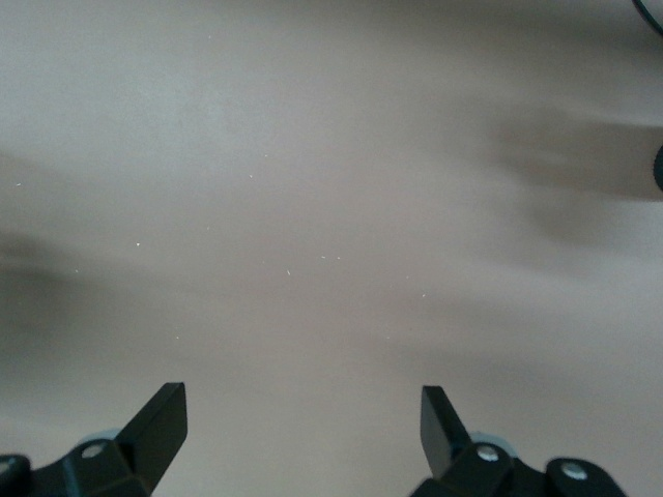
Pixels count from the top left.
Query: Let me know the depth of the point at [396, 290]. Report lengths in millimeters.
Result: 567 millimeters
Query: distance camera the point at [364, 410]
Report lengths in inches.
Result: 23.4 inches
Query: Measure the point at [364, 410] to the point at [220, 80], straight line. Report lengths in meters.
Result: 0.512 meters
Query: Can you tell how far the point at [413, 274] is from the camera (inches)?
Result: 22.2 inches
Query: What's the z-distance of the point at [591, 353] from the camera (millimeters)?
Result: 568 millimeters
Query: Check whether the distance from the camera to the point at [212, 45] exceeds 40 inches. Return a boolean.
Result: false
